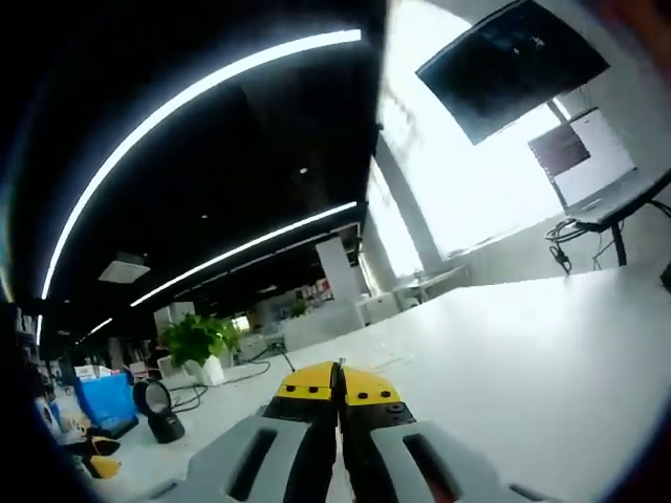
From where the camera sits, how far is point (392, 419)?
0.203 ft

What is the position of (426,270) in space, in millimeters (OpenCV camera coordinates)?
(912, 146, 2524)

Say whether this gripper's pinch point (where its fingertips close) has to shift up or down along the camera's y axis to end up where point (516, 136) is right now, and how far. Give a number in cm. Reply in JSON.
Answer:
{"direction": "up", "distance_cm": 71.0}

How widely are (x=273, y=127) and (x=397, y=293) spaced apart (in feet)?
8.044

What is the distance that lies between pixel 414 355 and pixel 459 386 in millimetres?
194

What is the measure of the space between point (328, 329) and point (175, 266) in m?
4.089

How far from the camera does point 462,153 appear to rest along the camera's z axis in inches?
51.76

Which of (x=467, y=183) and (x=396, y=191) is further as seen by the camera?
(x=396, y=191)

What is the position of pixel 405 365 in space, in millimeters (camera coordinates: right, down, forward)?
(111, 211, 396)

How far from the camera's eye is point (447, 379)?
270mm

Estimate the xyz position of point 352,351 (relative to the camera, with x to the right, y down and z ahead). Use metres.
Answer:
(0.012, 0.292, 0.656)

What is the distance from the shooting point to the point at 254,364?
92.2 cm

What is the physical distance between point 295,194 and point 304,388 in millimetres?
3523

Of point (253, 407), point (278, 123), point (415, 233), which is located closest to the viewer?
point (253, 407)

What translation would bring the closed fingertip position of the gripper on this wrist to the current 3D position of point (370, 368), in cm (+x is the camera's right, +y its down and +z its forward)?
(3.7, 18.9, 32.4)

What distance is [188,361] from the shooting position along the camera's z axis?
667 millimetres

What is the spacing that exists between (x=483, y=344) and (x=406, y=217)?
2.481 metres

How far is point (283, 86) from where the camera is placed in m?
1.595

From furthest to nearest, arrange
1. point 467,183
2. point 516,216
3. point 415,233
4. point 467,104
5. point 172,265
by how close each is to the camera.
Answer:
1. point 172,265
2. point 415,233
3. point 467,183
4. point 516,216
5. point 467,104

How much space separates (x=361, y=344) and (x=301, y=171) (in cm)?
276.3

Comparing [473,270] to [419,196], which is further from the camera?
[419,196]

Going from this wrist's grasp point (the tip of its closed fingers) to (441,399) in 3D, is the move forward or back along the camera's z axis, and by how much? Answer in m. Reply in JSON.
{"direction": "forward", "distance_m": 0.096}

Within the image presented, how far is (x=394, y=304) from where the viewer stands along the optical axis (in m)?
2.843

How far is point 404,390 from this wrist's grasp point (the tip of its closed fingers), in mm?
236

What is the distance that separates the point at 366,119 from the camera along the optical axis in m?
2.447

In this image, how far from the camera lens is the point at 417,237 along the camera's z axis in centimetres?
250.9

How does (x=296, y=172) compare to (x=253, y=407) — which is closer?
(x=253, y=407)
